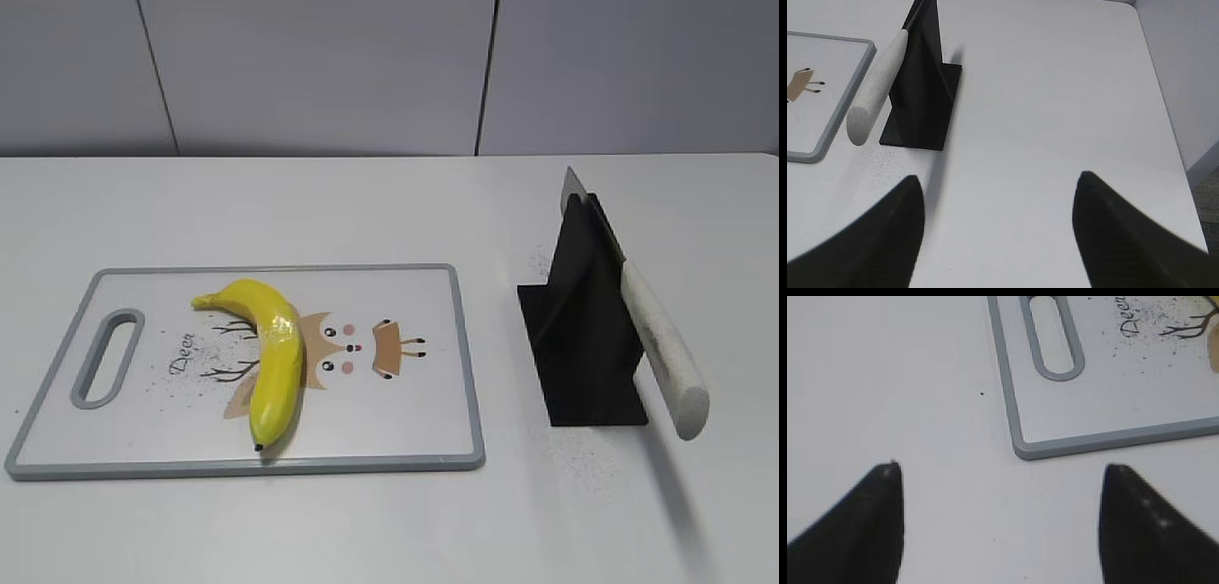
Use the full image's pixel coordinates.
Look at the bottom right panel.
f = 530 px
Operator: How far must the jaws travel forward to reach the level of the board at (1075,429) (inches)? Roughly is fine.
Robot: 9 inches.
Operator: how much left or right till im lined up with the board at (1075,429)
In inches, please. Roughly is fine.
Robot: Right by 2 inches.
